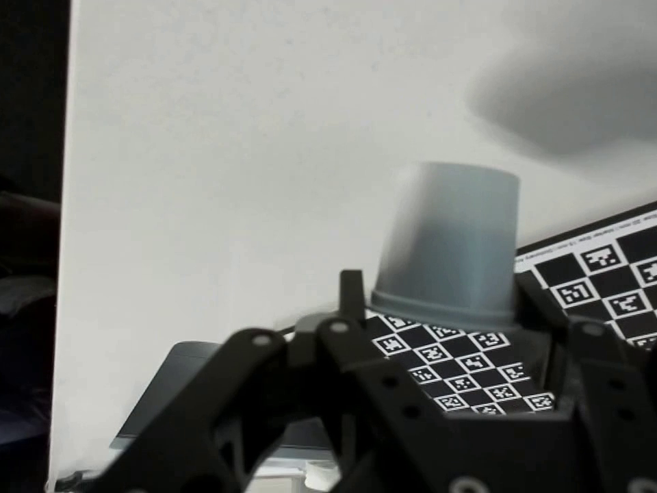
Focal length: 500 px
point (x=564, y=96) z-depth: 17.5 cm.
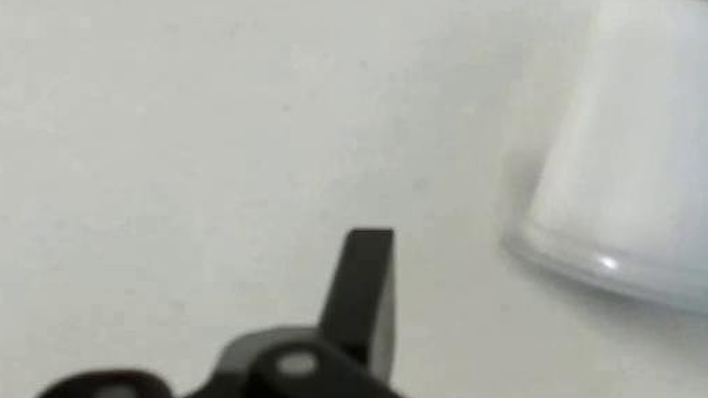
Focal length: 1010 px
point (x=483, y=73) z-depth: 18.5 cm.
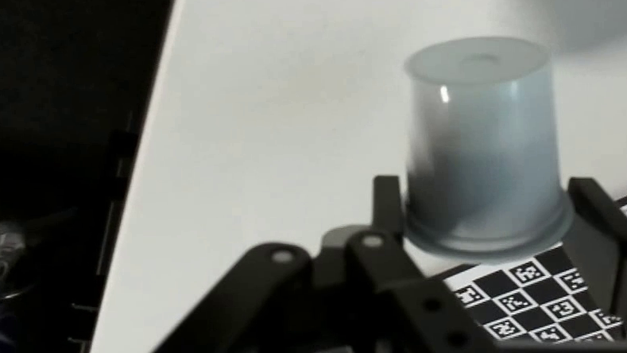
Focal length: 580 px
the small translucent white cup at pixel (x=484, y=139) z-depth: 13.4 cm.
